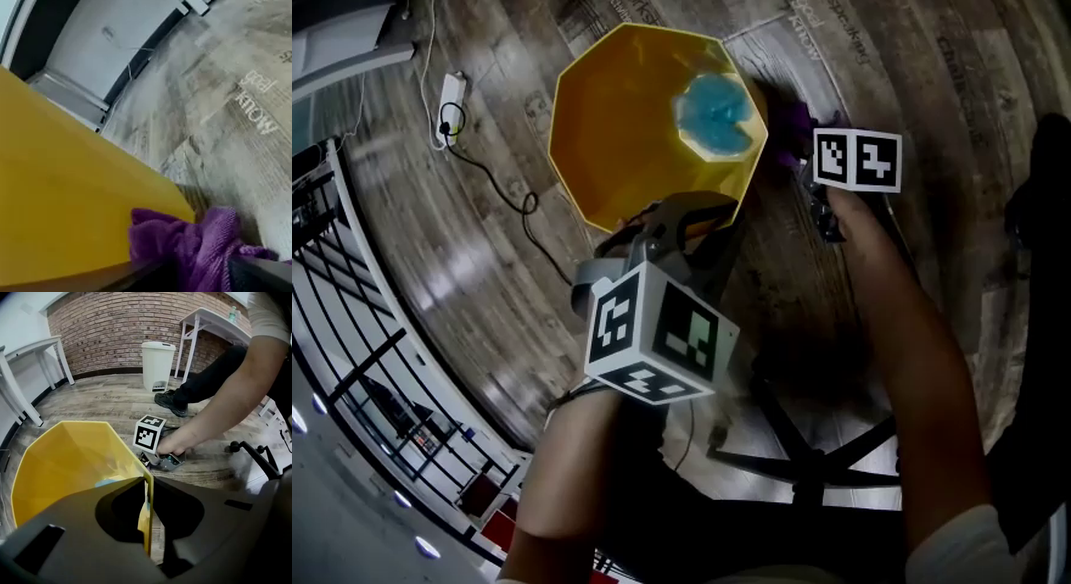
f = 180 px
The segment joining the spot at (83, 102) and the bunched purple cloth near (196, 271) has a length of 1.80 m.
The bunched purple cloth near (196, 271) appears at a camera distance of 0.08 m.
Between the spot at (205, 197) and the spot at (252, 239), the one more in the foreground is the spot at (252, 239).
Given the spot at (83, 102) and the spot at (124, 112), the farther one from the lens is the spot at (83, 102).
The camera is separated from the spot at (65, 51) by 1.54 m.
